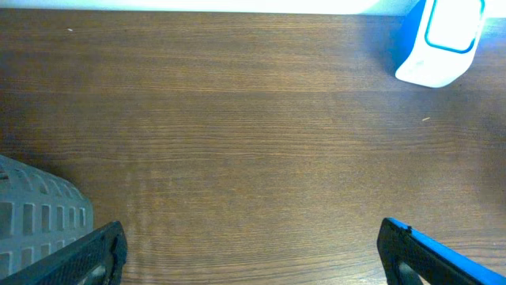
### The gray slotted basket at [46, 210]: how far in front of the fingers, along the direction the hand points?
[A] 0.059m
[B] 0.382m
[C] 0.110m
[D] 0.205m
[C]

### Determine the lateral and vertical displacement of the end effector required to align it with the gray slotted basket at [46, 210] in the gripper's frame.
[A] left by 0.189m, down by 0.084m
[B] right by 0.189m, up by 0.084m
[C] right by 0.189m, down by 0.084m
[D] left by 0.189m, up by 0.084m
[A]

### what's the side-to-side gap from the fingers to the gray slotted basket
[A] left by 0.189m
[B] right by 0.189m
[A]

